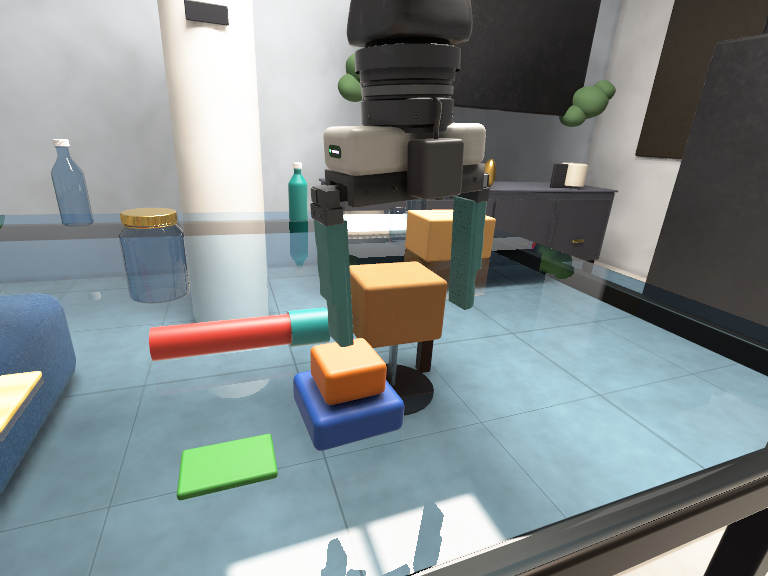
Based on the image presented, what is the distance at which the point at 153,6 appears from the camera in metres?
2.339

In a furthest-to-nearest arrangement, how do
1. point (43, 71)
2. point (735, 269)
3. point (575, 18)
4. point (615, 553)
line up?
1. point (575, 18)
2. point (43, 71)
3. point (735, 269)
4. point (615, 553)

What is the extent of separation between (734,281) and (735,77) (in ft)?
3.398

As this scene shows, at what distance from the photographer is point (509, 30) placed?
7.847 ft

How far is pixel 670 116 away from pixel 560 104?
3.509ft

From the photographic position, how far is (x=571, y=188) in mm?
2900

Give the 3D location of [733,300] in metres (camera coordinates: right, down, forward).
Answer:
(1.842, 0.066, 2.123)

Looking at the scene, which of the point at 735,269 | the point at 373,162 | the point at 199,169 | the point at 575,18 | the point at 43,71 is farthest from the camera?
the point at 575,18

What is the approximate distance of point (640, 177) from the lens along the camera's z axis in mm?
3355

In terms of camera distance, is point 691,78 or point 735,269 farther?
point 691,78

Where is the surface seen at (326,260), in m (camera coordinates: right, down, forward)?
(-0.040, -0.019, 0.281)

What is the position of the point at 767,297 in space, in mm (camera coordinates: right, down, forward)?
(1891, 47, 1987)

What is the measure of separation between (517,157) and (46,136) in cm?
338.5

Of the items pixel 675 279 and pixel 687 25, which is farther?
pixel 687 25

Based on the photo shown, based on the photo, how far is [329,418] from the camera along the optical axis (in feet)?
1.164

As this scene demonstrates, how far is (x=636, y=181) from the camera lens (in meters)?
3.391

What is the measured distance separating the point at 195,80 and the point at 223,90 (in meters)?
0.111

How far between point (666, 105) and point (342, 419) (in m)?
3.813

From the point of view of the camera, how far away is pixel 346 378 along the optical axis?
0.361m

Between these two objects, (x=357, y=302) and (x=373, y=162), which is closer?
(x=373, y=162)

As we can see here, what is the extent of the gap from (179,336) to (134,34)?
8.910 feet

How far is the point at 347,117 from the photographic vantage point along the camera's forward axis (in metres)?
2.930

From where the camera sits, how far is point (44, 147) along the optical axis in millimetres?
2385
